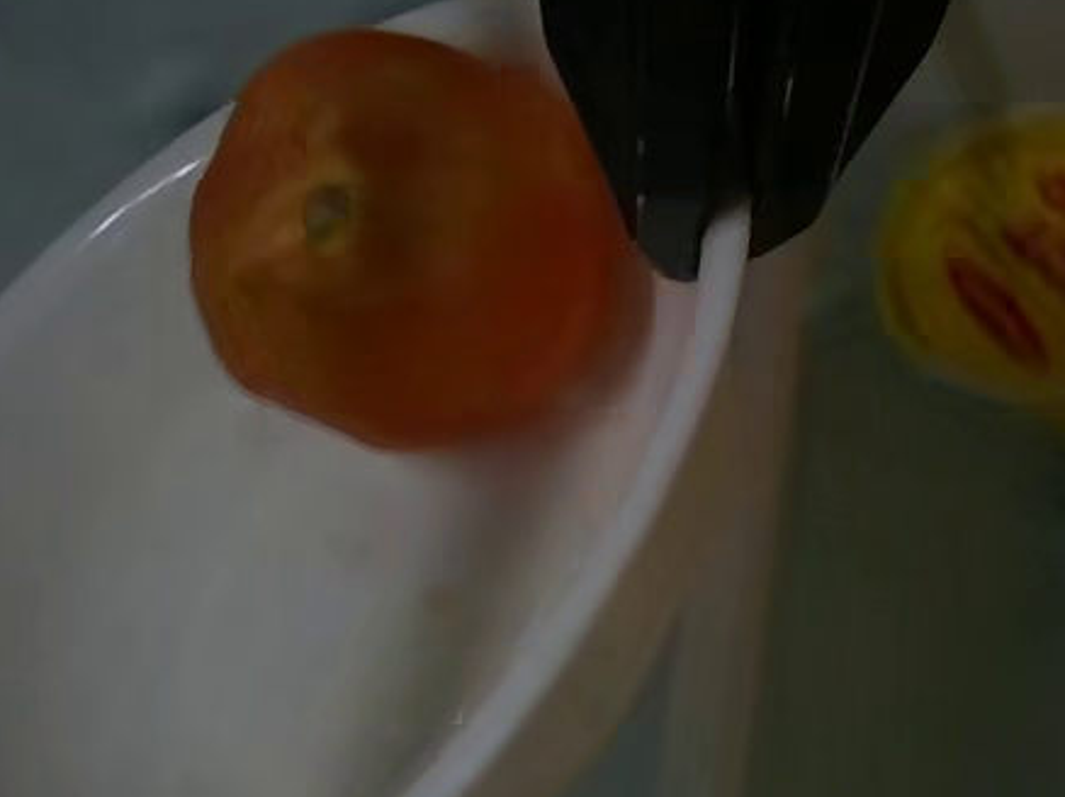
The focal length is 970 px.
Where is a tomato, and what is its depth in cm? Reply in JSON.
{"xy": [404, 239], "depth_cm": 11.8}
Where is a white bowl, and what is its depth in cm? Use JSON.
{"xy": [205, 766], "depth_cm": 15.1}
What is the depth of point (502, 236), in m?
0.121
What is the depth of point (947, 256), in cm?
28.0
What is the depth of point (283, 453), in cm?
17.7
